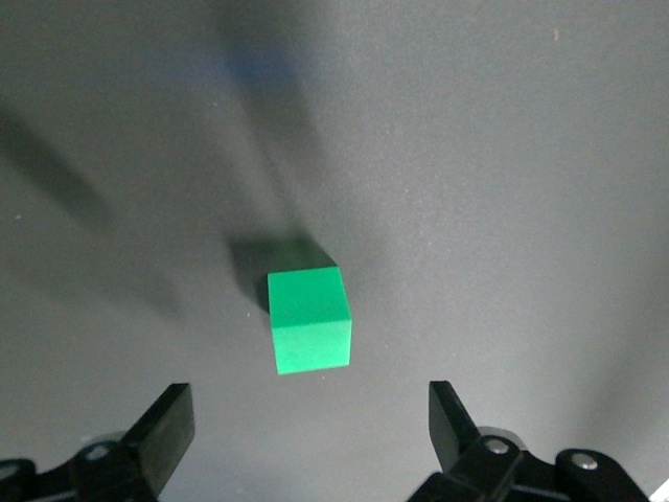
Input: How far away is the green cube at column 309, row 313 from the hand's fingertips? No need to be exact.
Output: 4 cm.
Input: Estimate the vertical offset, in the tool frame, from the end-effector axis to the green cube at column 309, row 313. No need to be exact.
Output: Up by 4 cm.
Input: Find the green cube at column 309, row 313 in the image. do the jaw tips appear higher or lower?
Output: Lower.
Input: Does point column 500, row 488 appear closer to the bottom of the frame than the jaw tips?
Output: Yes.
